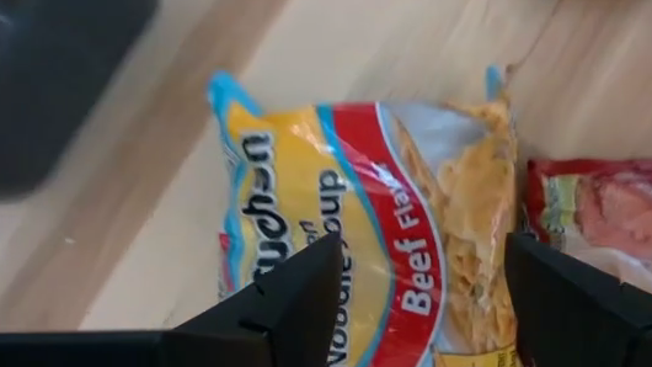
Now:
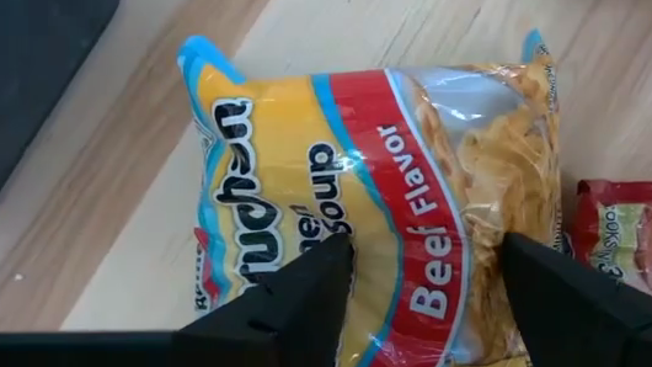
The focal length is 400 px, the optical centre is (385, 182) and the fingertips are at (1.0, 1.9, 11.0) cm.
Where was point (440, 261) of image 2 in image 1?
[423, 268]
